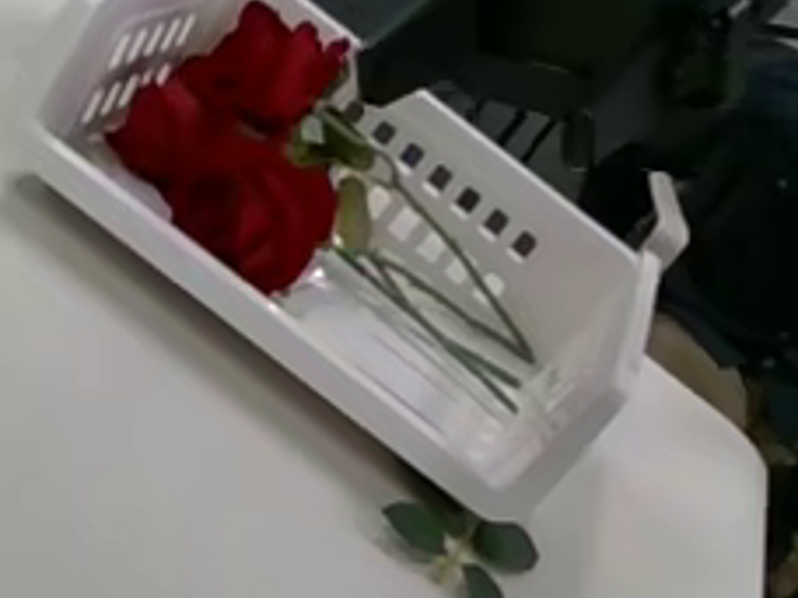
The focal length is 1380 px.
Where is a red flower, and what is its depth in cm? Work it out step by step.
Pixel: (271, 78)
Edge pixels: (215, 46), (323, 97)
Apparent size = √((323 − 215)² + (97 − 46)²) = 119 px
Actual size ≈ 7.7 cm
Distance = focal length × actual size ÷ apparent size = 1380 × 7.7 ÷ 119 = 89.3 cm
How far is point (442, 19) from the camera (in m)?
0.473
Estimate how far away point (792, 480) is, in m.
1.211
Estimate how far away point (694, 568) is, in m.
0.906
